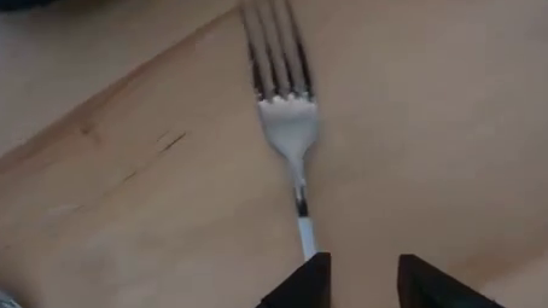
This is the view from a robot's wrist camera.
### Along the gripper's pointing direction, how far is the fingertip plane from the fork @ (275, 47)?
2.2 in.

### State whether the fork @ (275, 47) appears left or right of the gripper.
Left.

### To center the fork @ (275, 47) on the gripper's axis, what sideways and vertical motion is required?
1.2 in to the left / 2.4 in up.

